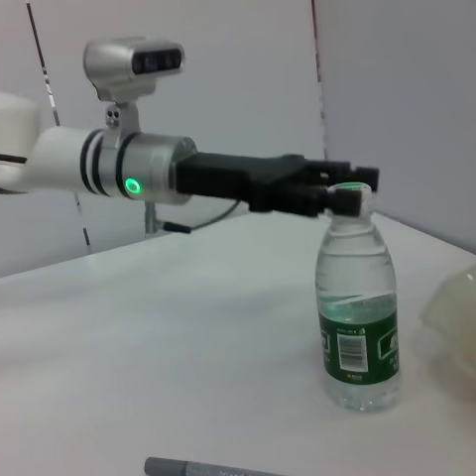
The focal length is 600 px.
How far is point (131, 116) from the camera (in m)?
0.501
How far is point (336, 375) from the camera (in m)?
0.471
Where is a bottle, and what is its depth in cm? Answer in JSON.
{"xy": [356, 307], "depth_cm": 44.3}
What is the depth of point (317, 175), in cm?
46.6
